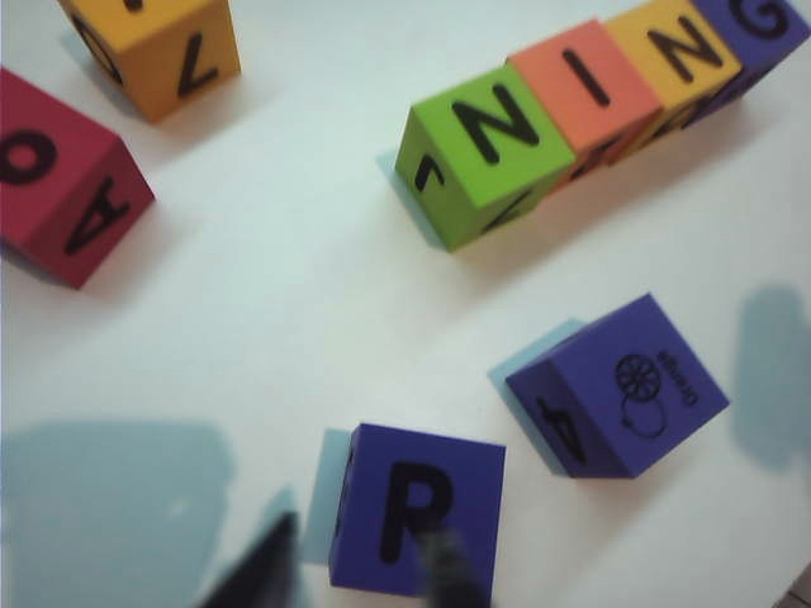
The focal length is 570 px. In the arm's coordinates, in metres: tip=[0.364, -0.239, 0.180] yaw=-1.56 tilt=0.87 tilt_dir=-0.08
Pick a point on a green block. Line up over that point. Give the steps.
Green block: at (483, 151)
Where the gripper would land: (353, 528)
Offset right in the picture ≈ 0.044 m
Offset up in the picture ≈ 0.141 m
Picture right, in the arm's axes = (cos(yaw), sin(yaw)) = (cos(-1.56), sin(-1.56)) = (0.011, -1.000)
Picture up, in the arm's axes = (-sin(yaw), cos(yaw)) = (1.000, 0.011)
Move = offset right × picture right + offset up × picture up = 0.044 × (0.011, -1.000) + 0.141 × (1.000, 0.011) = (0.141, -0.042) m
Target = tip + move = (0.364, -0.239) + (0.141, -0.042) = (0.505, -0.281) m
Distance to move = √(0.141² + (-0.042)²) = 0.147 m
Lined up before the move (within 0.02 m)? 0.147 ≥ 0.02, so no
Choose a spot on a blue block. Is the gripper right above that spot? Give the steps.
Blue block: at (407, 475)
Where the gripper would land: (353, 528)
Offset right in the picture ≈ 0.016 m
Offset up in the picture ≈ 0.016 m
Picture right, in the arm's axes = (cos(yaw), sin(yaw)) = (cos(-1.56), sin(-1.56)) = (0.011, -1.000)
Picture up, in the arm's axes = (-sin(yaw), cos(yaw)) = (1.000, 0.011)
Move = offset right × picture right + offset up × picture up = 0.016 × (0.011, -1.000) + 0.016 × (1.000, 0.011) = (0.016, -0.016) m
Target = tip + move = (0.364, -0.239) + (0.016, -0.016) = (0.380, -0.255) m
Distance to move = √(0.016² + (-0.016)²) = 0.023 m
Lined up (within 0.02 m)? 0.023 ≥ 0.02, so no
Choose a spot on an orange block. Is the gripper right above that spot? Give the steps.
Orange block: at (592, 91)
Where the gripper would land: (353, 528)
Offset right in the picture ≈ 0.092 m
Offset up in the picture ≈ 0.176 m
Picture right, in the arm's axes = (cos(yaw), sin(yaw)) = (cos(-1.56), sin(-1.56)) = (0.011, -1.000)
Picture up, in the arm's axes = (-sin(yaw), cos(yaw)) = (1.000, 0.011)
Move = offset right × picture right + offset up × picture up = 0.092 × (0.011, -1.000) + 0.176 × (1.000, 0.011) = (0.177, -0.090) m
Target = tip + move = (0.364, -0.239) + (0.177, -0.090) = (0.541, -0.329) m
Distance to move = √(0.177² + (-0.090)²) = 0.199 m
Lined up (within 0.02 m)? 0.199 ≥ 0.02, so no
